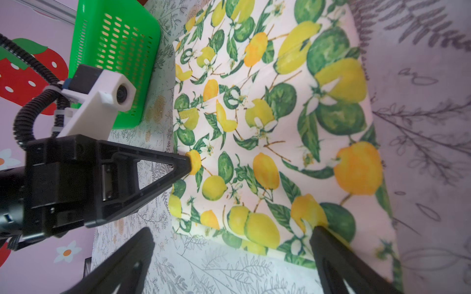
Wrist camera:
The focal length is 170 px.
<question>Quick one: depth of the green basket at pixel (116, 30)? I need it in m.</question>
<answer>0.243</answer>
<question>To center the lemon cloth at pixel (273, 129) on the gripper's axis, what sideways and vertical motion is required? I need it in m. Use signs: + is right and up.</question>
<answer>(0.031, 0.041)</answer>
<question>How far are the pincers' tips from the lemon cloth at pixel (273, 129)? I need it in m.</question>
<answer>0.076</answer>
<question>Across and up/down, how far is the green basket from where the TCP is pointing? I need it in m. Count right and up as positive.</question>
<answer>(-0.173, 0.120)</answer>
